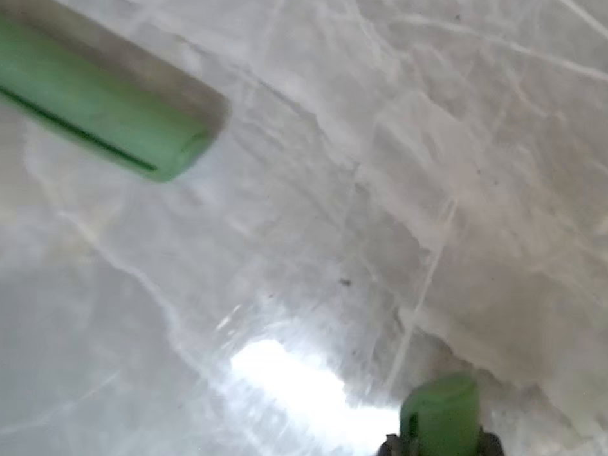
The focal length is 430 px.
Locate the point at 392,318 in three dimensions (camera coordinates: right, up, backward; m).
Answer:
(0.022, -0.021, -0.105)

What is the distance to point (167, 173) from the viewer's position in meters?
0.11

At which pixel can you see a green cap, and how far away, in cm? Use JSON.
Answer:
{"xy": [442, 408], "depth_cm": 8.4}

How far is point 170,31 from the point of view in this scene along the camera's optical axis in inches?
4.24

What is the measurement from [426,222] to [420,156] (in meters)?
0.01

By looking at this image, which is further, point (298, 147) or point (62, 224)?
point (62, 224)

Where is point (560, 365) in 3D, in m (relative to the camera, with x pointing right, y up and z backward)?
(0.062, -0.032, -0.094)

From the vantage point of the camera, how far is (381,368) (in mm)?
108

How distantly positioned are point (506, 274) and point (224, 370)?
0.07m

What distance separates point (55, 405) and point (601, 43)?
159 millimetres

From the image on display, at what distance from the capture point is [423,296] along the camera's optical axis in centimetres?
10.2

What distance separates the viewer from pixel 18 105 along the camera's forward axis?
11.6 cm

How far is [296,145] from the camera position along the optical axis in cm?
10.4

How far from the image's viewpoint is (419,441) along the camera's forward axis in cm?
8.6

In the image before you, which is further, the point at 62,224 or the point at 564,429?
the point at 62,224

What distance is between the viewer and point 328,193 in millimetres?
104

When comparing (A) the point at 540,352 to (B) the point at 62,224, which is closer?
(A) the point at 540,352

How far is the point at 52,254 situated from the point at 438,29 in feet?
0.35
